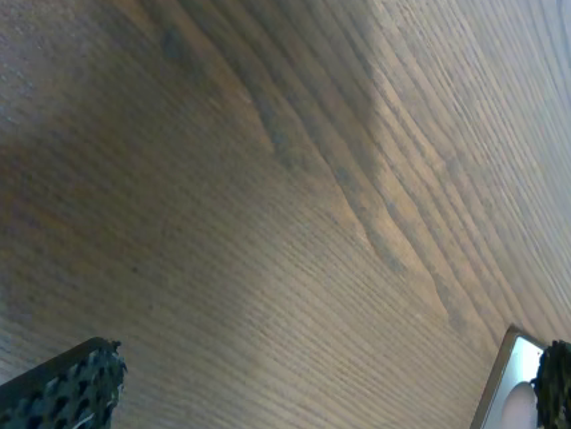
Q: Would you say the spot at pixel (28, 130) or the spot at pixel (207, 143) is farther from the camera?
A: spot at pixel (207, 143)
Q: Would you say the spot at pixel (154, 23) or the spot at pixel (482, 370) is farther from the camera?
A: spot at pixel (482, 370)
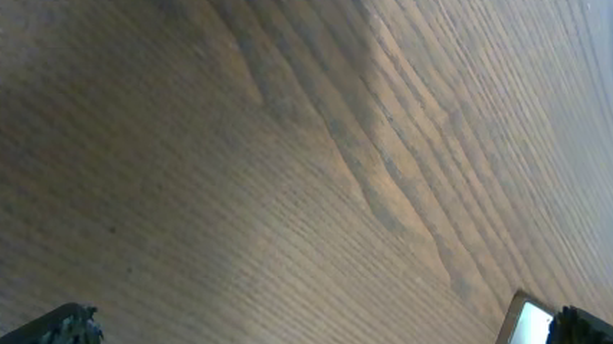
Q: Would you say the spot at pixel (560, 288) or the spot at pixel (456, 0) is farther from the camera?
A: spot at pixel (560, 288)
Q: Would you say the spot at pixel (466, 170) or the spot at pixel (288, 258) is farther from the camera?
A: spot at pixel (466, 170)
